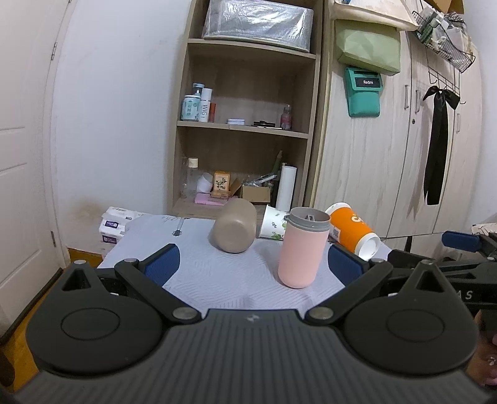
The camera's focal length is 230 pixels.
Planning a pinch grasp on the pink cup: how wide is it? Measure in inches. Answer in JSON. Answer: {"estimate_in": 2.3}
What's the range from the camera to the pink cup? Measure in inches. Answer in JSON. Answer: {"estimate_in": 11.4}
